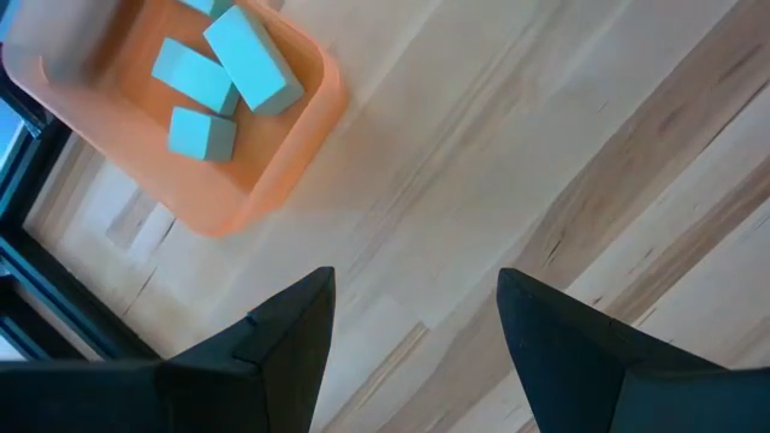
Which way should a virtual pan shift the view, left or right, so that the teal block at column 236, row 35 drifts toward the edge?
Right
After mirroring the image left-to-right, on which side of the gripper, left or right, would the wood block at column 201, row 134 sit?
Right
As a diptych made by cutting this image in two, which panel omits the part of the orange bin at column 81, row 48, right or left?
Right
